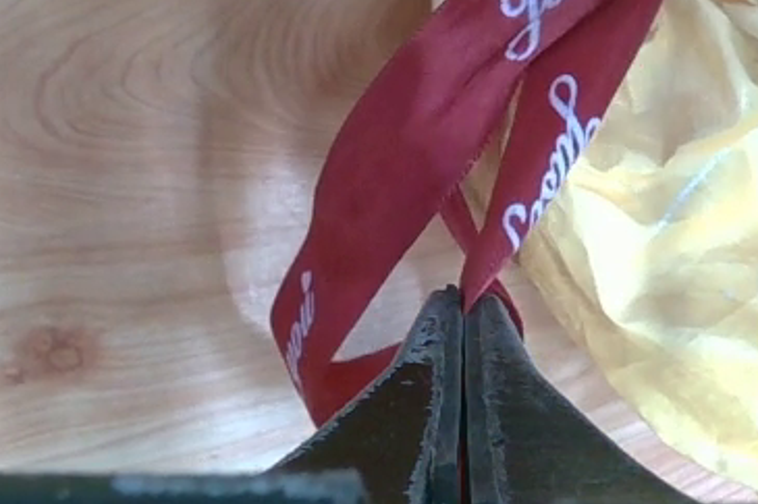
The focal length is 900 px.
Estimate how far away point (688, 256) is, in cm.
16.5
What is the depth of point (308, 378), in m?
0.163
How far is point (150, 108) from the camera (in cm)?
17.9
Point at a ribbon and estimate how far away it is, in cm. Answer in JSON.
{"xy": [532, 36], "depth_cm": 14.5}
